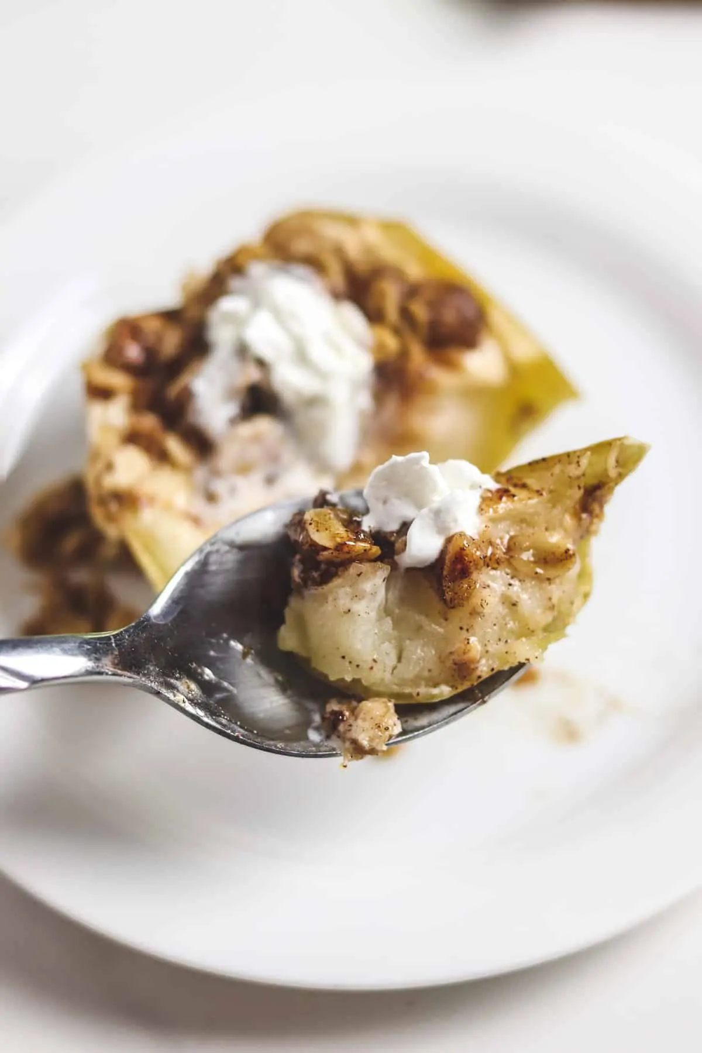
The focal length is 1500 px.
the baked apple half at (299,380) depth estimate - 220 millimeters
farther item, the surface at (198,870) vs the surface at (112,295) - the surface at (112,295)
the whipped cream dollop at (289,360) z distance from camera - 221 millimeters
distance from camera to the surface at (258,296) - 223 millimeters
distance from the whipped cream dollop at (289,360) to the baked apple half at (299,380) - 3 millimeters
